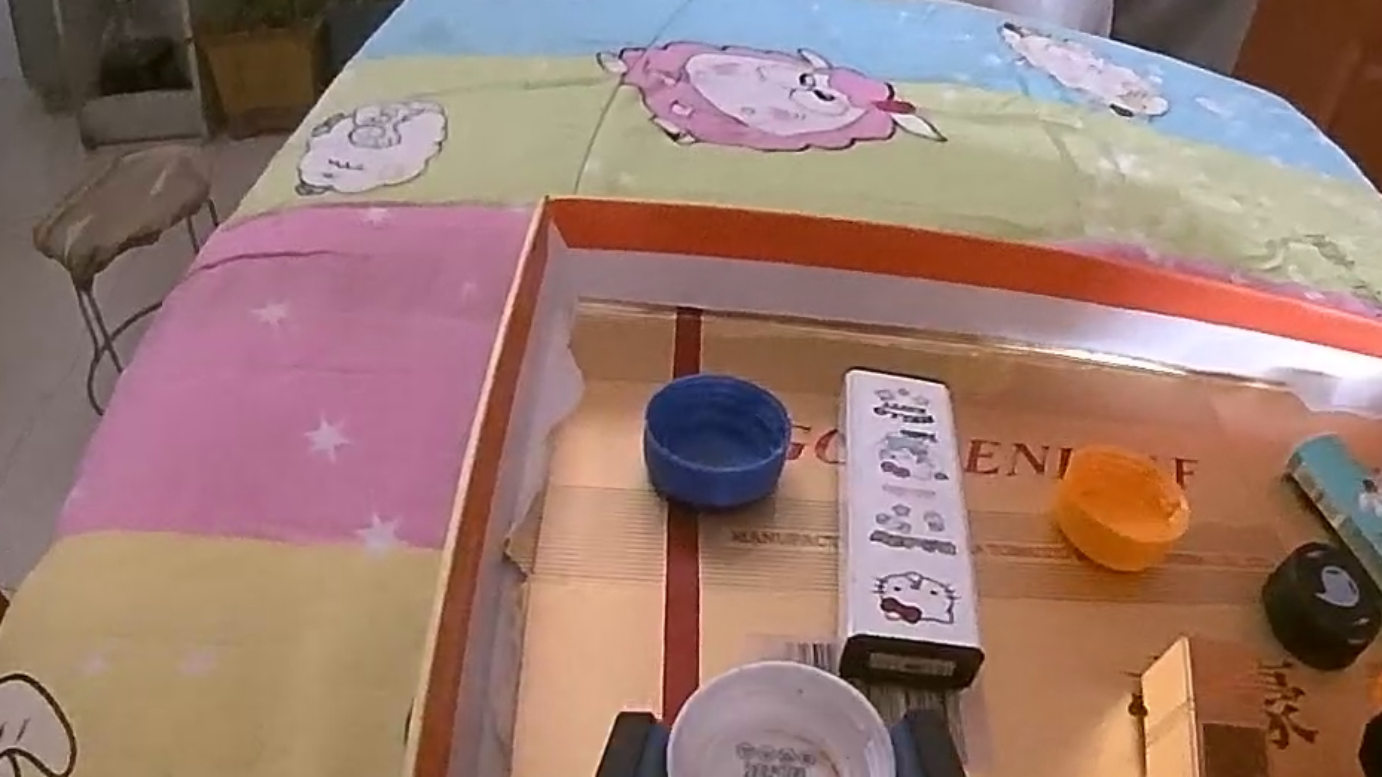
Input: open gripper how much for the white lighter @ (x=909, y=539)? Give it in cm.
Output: Around 2.5cm
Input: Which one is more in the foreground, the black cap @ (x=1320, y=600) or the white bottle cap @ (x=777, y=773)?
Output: The white bottle cap
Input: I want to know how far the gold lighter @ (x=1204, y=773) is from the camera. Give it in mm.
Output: Around 141mm
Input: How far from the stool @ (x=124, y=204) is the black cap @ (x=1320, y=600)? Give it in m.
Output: Around 1.190m
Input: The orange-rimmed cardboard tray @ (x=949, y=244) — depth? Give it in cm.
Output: Around 21.7cm
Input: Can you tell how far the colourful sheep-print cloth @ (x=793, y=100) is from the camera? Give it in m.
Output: Around 0.334m
